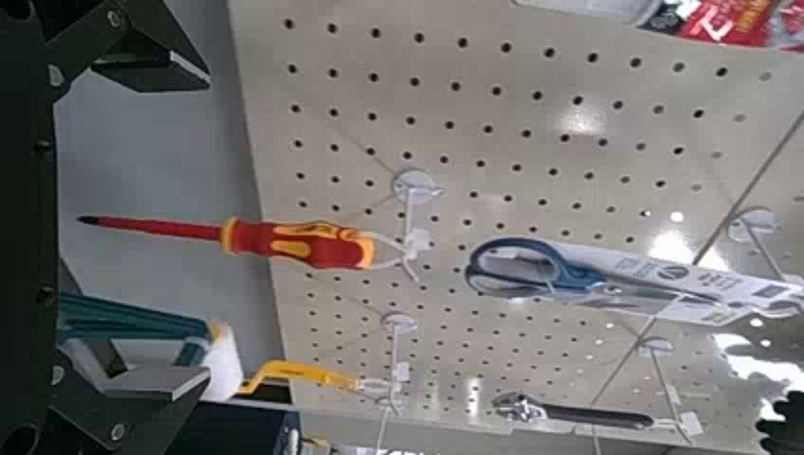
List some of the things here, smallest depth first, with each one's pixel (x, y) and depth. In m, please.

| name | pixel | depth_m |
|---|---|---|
| red and yellow screwdriver | [319, 245] | 0.267 |
| blue-handled scissors | [512, 268] | 0.278 |
| white pegboard hook | [412, 188] | 0.337 |
| white pegboard hook | [753, 224] | 0.339 |
| white pegboard hook | [651, 347] | 0.448 |

